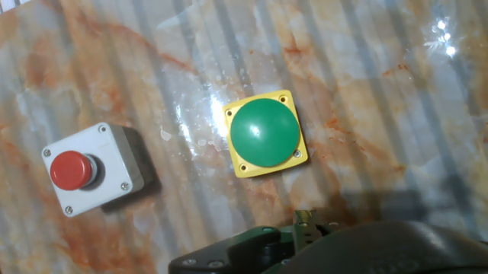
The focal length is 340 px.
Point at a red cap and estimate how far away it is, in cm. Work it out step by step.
Location: (72, 170)
Edges: (50, 170), (91, 170)
Span in the image = 91 − 50 = 41 px
Physical span ≈ 3.5 cm
Distance from the camera = focal length × physical span / span in the image = 340 × 3.5 / 41 = 29.0 cm
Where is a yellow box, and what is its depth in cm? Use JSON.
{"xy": [252, 170], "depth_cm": 32.2}
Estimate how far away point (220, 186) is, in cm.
38.9
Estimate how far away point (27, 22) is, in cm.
40.9
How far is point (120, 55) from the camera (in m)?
0.401
